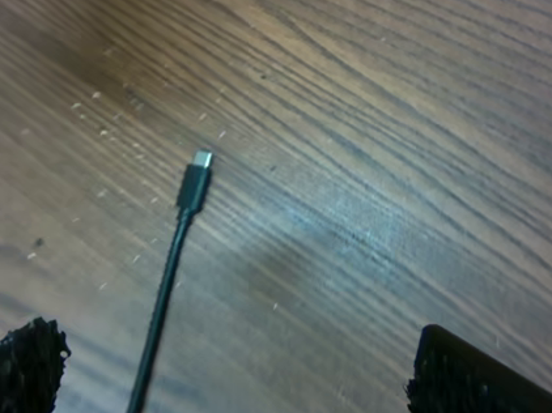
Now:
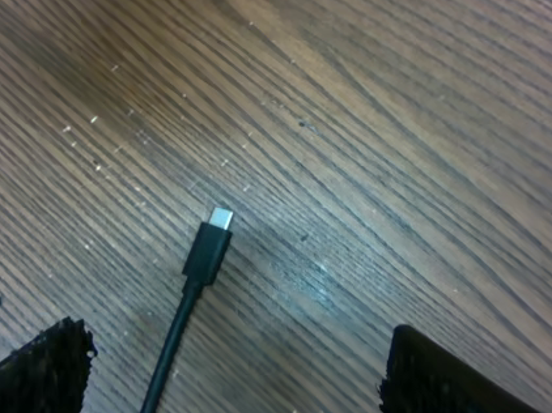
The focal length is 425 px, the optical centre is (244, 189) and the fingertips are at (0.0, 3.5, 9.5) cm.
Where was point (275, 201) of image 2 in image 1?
[246, 142]
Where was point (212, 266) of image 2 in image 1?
[198, 197]
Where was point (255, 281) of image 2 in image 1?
[235, 207]
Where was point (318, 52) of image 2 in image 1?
[273, 16]
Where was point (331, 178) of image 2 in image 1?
[291, 118]
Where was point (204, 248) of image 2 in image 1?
[190, 184]
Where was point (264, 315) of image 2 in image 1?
[245, 233]
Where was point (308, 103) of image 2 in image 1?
[267, 59]
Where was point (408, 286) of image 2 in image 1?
[364, 199]
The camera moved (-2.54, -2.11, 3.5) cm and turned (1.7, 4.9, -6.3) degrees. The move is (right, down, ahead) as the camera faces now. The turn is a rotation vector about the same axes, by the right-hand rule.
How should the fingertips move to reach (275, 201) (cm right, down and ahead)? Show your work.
In image 1: (246, 142)
Lens distortion: small
Without the rotation = (246, 142) rotated by (-1.7, -4.9, 6.3) degrees = (214, 153)
Parallax in x = 214 − 275 = -61 px
Pixels from centre = 214 − 244 = -30 px
Depth = (focal length × move right − pixels from centre × move ahead) ÷ parallax = (425 × (-2.54) − (-30) × 3.5) ÷ (-61) = (-1079.5 − (-105)) ÷ (-61) = -974.5 ÷ (-61) = 16.0 cm
Right of the camera = (x − centre x) × depth ÷ focal length = (275 − 244) × 16.0 ÷ 425 = 1.2 cm
Down from the camera = (y − centre y) × depth ÷ focal length = (201 − 189) × 16.0 ÷ 425 = 0.5 cm
Offset = (right, down, depth) − fingertips = (1.2, 0.5, 16.0) − (0.0, 3.5, 9.5) = (1.2, -3.0, 6.5) cm
Between the fingers? no
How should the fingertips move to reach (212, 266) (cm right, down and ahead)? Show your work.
In image 1: (198, 197)
Lens distortion: small
Without the rotation = (198, 197) rotated by (-1.7, -4.9, 6.3) degrees = (159, 203)
Parallax in y = 203 − 266 = -63 px
Pixels from centre = 203 − 189 = 14 px
Depth = (focal length × move down − pixels from centre × move ahead) ÷ parallax = (425 × (-2.11) − 14 × 3.5) ÷ (-63) = (-896.75 − 49) ÷ (-63) = -945.75 ÷ (-63) = 15.0 cm
Right of the camera = (x − centre x) × depth ÷ focal length = (212 − 244) × 15.0 ÷ 425 = -1.1 cm
Down from the camera = (y − centre y) × depth ÷ focal length = (266 − 189) × 15.0 ÷ 425 = 2.7 cm
Offset = (right, down, depth) − fingertips = (-1.1, 2.7, 15.0) − (0.0, 3.5, 9.5) = (-1.1, -0.8, 5.5) cm
Between the fingers? no
